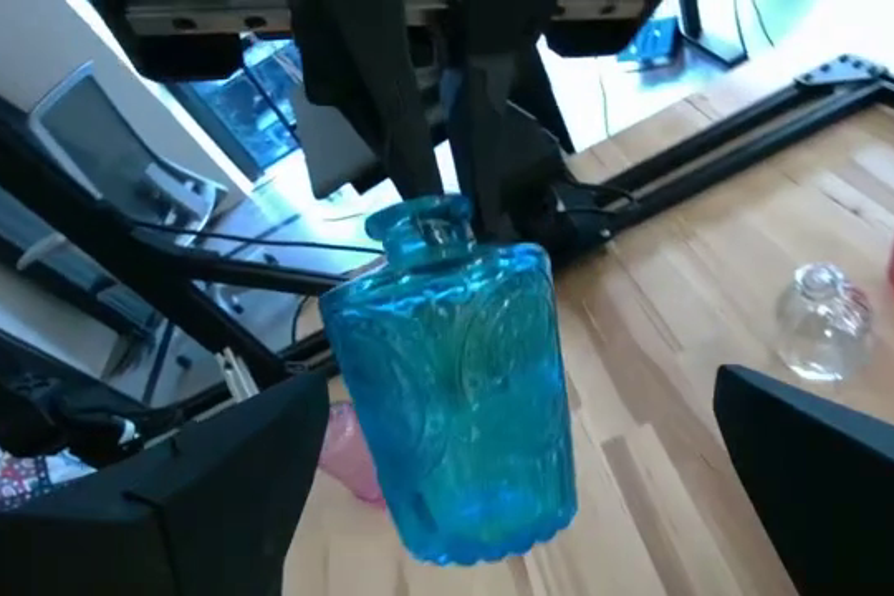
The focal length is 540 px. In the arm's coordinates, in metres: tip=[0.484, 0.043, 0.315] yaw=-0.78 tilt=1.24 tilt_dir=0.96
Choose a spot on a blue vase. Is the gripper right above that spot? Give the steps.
Blue vase: at (441, 323)
Going straight down, the gripper lands: below the picture
Error right in the picture: about -0.019 m
Error up in the picture: about 0.023 m
Picture right, in the arm's axes = (cos(yaw), sin(yaw)) = (cos(-0.78), sin(-0.78)) = (0.711, -0.703)
Picture up, in the arm's axes = (-sin(yaw), cos(yaw)) = (0.703, 0.711)
Move = error right * picture right + error up * picture up = -0.019 * (0.711, -0.703) + 0.023 * (0.703, 0.711) = (0.003, 0.030) m
New position = tip + move = (0.484, 0.043) + (0.003, 0.030) = (0.487, 0.073) m
Distance to move = sqrt(0.003^2 + 0.030^2) = 0.030 m
Lined up (within 0.02 m)? 0.030 >= 0.02, so no
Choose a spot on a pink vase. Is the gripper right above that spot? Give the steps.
Pink vase: at (346, 461)
Going straight down, the gripper lands: below the picture
Error right in the picture: about -0.248 m
Error up in the picture: about 0.177 m
Picture right, in the arm's axes = (cos(yaw), sin(yaw)) = (cos(-0.78), sin(-0.78)) = (0.711, -0.703)
Picture up, in the arm's axes = (-sin(yaw), cos(yaw)) = (0.703, 0.711)
Move = error right * picture right + error up * picture up = -0.248 * (0.711, -0.703) + 0.177 * (0.703, 0.711) = (-0.052, 0.300) m
New position = tip + move = (0.484, 0.043) + (-0.052, 0.300) = (0.432, 0.343) m
Distance to move = sqrt((-0.052)^2 + 0.300^2) = 0.304 m
Lined up (within 0.02 m)? 0.304 >= 0.02, so no
